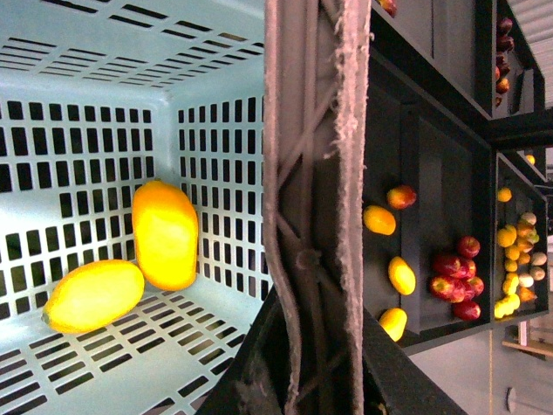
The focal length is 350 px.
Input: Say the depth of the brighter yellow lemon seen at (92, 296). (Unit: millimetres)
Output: 274 mm
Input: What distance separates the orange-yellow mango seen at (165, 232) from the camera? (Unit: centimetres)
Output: 30.3 cm
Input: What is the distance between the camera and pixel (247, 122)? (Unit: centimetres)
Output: 28.6 cm
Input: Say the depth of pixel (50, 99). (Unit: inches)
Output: 10.8 in
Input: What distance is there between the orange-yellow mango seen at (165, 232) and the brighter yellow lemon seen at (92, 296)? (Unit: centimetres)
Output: 7.6 cm
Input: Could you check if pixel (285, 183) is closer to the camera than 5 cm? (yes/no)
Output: no
